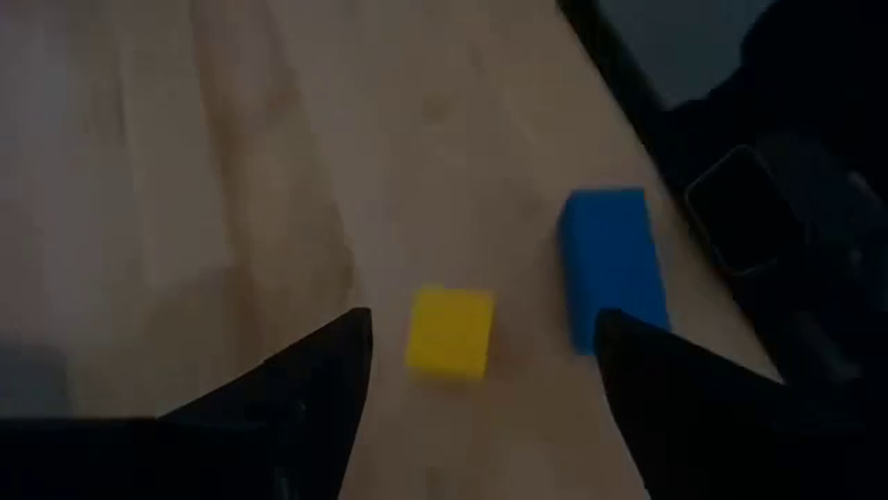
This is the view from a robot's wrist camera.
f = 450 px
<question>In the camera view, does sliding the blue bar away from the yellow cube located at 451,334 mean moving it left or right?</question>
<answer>right</answer>
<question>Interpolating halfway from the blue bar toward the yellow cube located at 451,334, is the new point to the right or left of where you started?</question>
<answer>left</answer>
